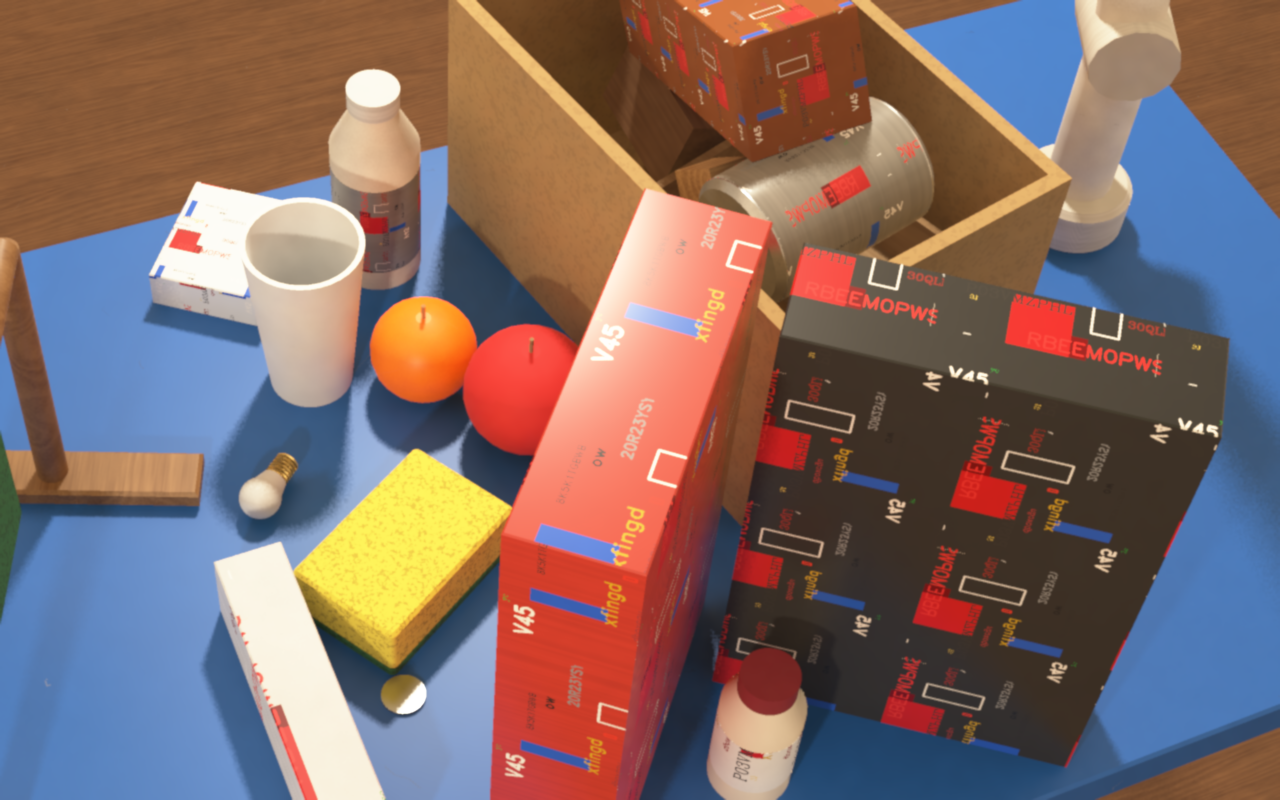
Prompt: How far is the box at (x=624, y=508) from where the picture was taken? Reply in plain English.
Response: The camera is 32.6 inches from the box at (x=624, y=508).

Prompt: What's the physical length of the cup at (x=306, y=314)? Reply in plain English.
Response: My estimate is 4.8 inches.

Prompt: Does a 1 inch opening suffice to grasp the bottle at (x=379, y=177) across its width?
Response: No.

